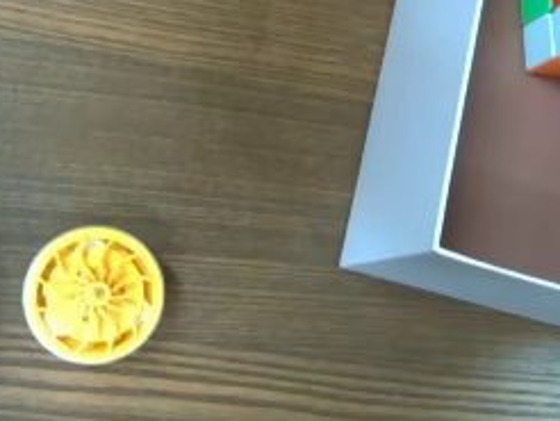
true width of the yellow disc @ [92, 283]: 50 mm.
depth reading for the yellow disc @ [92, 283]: 272 mm.
